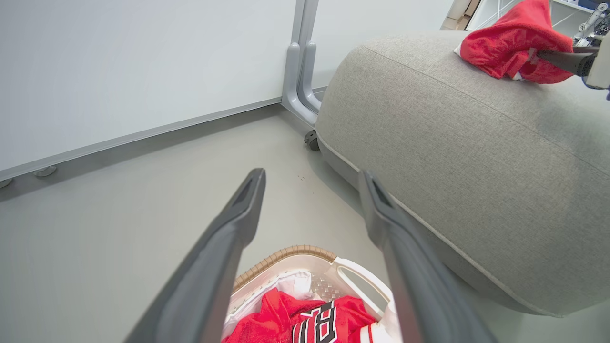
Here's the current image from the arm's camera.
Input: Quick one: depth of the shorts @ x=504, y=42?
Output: 318 millimeters.
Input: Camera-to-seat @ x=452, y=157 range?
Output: 344 millimeters.
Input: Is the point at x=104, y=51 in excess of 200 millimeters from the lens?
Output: Yes.
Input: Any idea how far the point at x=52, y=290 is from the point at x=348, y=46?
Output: 939 millimeters.
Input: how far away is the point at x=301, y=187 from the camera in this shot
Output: 574 millimeters.
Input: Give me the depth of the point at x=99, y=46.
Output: 362 millimeters.
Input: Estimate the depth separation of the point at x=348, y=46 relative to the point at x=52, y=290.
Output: 485 millimeters.
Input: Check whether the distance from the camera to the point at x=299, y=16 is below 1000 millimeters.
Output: Yes.
